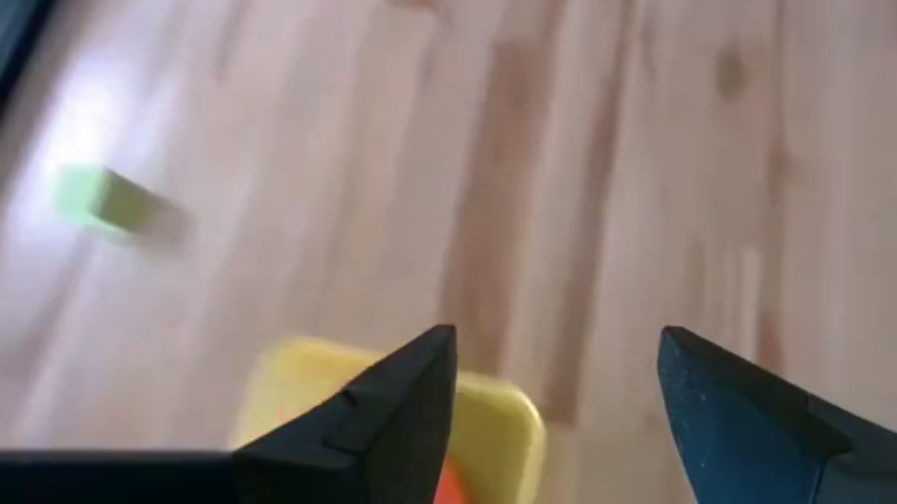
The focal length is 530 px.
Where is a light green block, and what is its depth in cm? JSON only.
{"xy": [101, 199], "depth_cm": 30.6}
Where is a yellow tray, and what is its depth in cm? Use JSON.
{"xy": [495, 448], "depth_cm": 27.3}
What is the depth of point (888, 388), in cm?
26.7
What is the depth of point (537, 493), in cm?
26.6
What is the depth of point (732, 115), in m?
0.314
